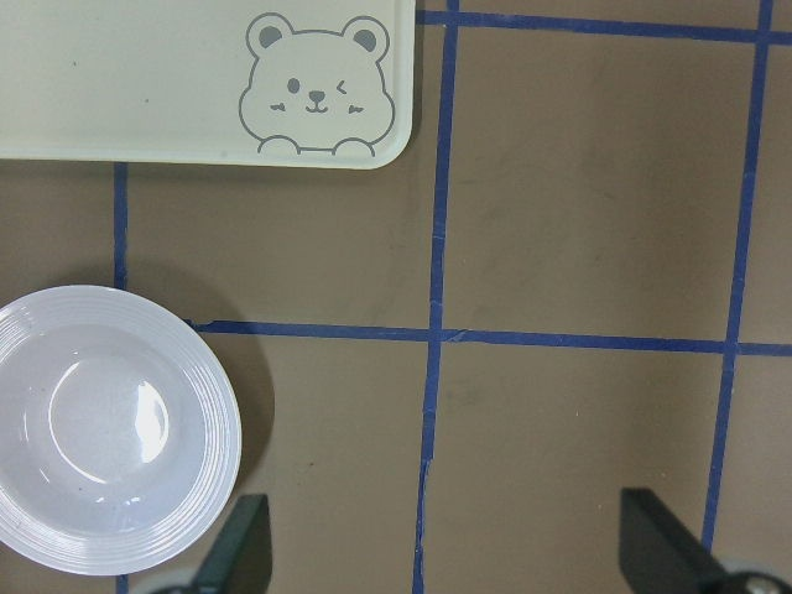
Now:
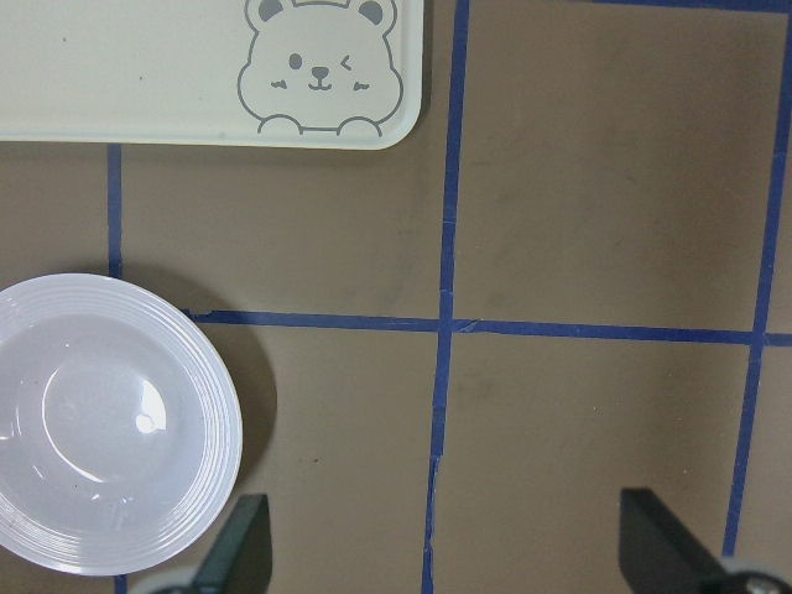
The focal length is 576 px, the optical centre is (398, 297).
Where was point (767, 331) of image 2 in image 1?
[740, 340]
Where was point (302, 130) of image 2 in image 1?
[300, 150]
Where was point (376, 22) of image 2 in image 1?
[370, 50]
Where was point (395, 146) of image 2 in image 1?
[387, 166]
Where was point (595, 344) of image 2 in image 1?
[577, 353]
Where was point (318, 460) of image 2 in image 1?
[313, 464]
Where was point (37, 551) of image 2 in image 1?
[43, 551]
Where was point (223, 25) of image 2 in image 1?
[225, 51]
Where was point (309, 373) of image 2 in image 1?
[306, 380]
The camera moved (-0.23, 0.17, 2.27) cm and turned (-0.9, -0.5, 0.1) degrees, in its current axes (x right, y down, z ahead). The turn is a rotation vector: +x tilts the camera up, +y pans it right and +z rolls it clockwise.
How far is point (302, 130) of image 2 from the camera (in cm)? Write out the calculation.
In image 1: (300, 150)
Lens distortion: small
With the camera's turn undone = (300, 150) rotated by (0.9, 0.5, -0.1) degrees = (305, 141)
Parallax in y = 141 − 130 = 11 px
Pixels from centre = 141 − 297 = -156 px
Depth = (focal length × move down − pixels from centre × move ahead) ÷ parallax = (576 × 0.17 − (-156) × 2.27) ÷ 11 = (97.92 − (-354.12)) ÷ 11 = 452.04 ÷ 11 = 41.1 cm
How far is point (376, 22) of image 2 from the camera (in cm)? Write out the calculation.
In image 1: (370, 50)
Lens distortion: small
With the camera's turn undone = (370, 50) rotated by (0.9, 0.5, -0.1) degrees = (374, 39)
Parallax in y = 39 − 22 = 17 px
Pixels from centre = 39 − 297 = -258 px
Depth = (focal length × move down − pixels from centre × move ahead) ÷ parallax = (576 × 0.17 − (-258) × 2.27) ÷ 17 = (97.92 − (-585.66)) ÷ 17 = 683.58 ÷ 17 = 40.2 cm
